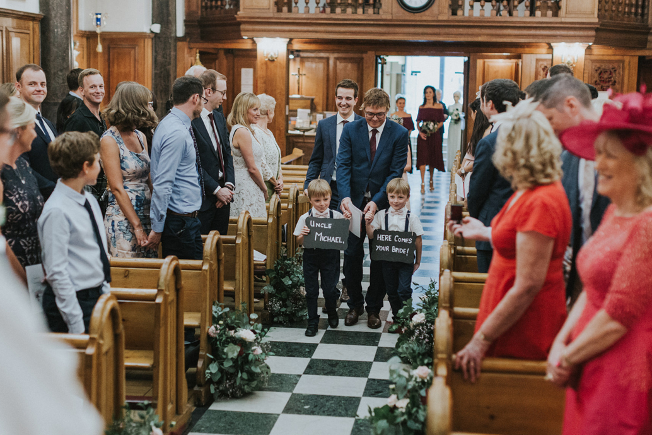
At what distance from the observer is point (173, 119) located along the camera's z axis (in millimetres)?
4334

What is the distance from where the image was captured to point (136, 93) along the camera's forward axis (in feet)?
13.3

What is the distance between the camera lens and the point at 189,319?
402cm

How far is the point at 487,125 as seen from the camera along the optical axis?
5067 millimetres

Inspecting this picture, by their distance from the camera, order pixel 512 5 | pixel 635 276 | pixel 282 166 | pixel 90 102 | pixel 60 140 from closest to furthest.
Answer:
pixel 635 276
pixel 60 140
pixel 90 102
pixel 282 166
pixel 512 5

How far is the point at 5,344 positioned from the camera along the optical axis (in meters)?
0.86

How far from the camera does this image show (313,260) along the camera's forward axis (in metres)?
5.18

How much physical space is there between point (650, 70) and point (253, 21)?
808 centimetres

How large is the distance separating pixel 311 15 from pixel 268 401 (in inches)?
418

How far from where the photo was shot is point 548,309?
233cm

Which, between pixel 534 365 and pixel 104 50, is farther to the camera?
pixel 104 50

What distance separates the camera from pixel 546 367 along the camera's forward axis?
7.25ft

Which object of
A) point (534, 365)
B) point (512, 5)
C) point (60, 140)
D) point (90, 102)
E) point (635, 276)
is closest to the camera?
point (635, 276)

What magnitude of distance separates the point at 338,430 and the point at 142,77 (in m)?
11.6

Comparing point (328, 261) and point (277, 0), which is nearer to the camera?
point (328, 261)

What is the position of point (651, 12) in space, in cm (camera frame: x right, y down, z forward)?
(636, -401, 1423)

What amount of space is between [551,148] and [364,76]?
12.5 meters

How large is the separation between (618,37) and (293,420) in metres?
12.6

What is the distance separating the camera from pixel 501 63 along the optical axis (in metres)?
14.6

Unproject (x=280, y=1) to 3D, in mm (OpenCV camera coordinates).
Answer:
(-861, -4057, 13652)

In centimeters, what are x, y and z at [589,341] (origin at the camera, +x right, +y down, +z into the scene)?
(69, 32, 188)

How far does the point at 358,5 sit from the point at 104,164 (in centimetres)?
1071
